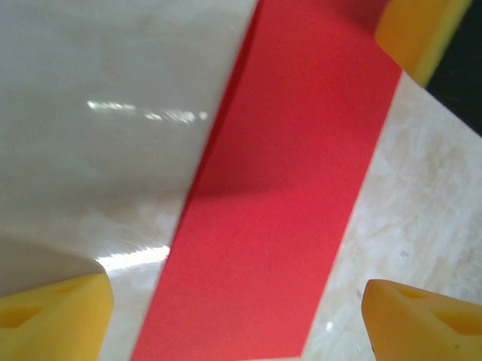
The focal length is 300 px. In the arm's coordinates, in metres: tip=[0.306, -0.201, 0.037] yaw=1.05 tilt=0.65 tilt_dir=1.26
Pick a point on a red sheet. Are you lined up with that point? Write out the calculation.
Red sheet: pixel (305, 105)
Spot straight below the gripper: (199, 256)
Error right in the image ≈ 0.051 m
Error up in the image ≈ 0.054 m
Image right, in the arm's axes = (cos(yaw), sin(yaw)) = (cos(1.05), sin(1.05)) = (0.498, 0.867)
Image up, in the arm's axes = (-sin(yaw), cos(yaw)) = (-0.867, 0.498)
Move = error right * image right + error up * image up = 0.051 * (0.498, 0.867) + 0.054 * (-0.867, 0.498) = (-0.021, 0.071) m
Target = tip + move = (0.306, -0.201) + (-0.021, 0.071) = (0.285, -0.130) m
Distance to move = sqrt((-0.021)^2 + 0.071^2) = 0.074 m
Lined up (within 0.02 m)? 0.074 >= 0.02, so no
